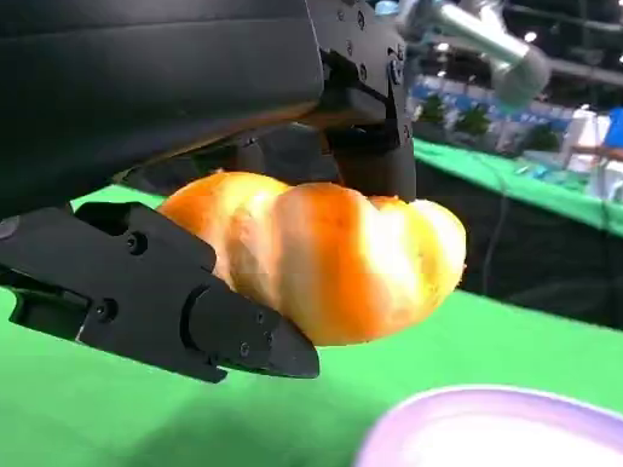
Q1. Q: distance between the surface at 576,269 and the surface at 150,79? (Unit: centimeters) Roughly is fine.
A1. They're about 91 centimeters apart.

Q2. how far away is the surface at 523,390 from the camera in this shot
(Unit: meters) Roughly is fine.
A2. Estimated at 0.24 meters.

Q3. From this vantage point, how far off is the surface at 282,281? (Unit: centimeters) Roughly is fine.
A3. About 12 centimeters from the camera.

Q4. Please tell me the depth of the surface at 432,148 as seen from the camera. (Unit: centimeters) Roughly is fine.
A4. Its depth is about 95 centimeters.

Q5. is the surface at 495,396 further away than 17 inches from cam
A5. nope

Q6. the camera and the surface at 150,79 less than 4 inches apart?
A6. yep

